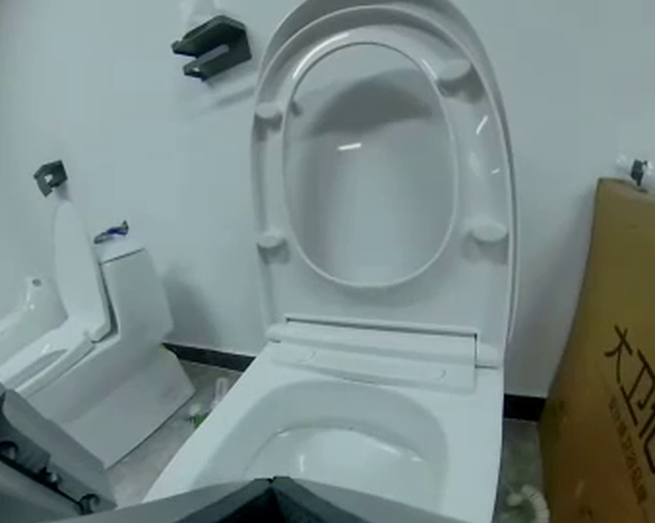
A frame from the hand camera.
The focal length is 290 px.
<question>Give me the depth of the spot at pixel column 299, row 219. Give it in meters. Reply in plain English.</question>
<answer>The distance from the camera to the spot at pixel column 299, row 219 is 0.465 metres.</answer>
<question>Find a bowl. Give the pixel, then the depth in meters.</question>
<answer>column 473, row 425, 0.292 metres</answer>
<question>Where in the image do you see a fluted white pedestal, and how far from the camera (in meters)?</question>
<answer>I can't spot any fluted white pedestal.</answer>
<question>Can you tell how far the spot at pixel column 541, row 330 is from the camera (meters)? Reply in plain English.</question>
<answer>Looking through the camera, the spot at pixel column 541, row 330 is about 0.666 metres away.</answer>
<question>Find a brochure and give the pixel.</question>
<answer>The camera can't see the brochure from here.</answer>
